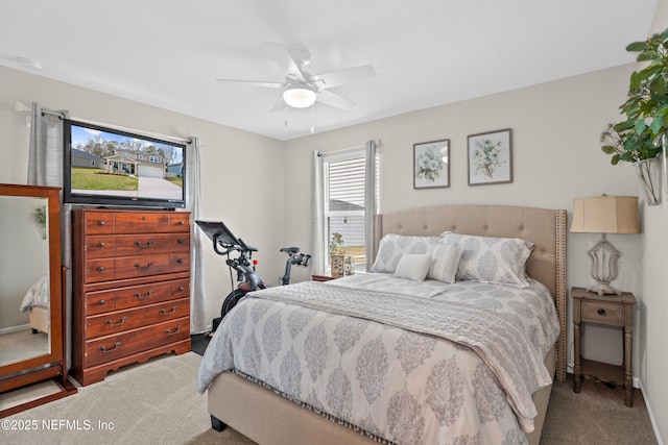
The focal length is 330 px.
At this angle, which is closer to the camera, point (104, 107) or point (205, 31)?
point (205, 31)

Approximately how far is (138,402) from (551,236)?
3733 millimetres

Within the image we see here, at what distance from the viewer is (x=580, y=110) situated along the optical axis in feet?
9.77

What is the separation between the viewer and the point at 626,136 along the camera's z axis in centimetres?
180

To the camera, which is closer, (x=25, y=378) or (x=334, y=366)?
(x=334, y=366)

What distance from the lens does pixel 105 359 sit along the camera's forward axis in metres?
2.97

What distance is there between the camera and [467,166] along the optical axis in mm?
3605

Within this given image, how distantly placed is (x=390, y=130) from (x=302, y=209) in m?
1.81

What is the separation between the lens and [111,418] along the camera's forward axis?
2.37 m

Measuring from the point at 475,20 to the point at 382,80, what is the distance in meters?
1.06

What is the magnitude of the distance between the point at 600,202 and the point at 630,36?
3.97 feet

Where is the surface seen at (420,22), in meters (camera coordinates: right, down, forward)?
(0.58, -1.35, 2.25)

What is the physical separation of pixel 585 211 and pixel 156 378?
3863 millimetres

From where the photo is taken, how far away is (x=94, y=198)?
10.4ft

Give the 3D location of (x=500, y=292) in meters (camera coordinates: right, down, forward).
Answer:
(1.23, 0.52, 2.46)

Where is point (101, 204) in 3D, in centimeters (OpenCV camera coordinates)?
(-224, -17, 322)

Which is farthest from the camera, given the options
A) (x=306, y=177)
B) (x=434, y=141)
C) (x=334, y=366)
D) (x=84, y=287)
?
(x=306, y=177)

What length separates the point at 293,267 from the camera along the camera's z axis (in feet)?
16.9

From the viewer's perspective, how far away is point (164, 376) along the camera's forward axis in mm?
3008

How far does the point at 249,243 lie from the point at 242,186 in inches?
33.0

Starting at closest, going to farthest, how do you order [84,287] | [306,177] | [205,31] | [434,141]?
[205,31], [84,287], [434,141], [306,177]

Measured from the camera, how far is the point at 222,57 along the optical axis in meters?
2.71

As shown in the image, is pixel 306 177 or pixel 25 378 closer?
pixel 25 378
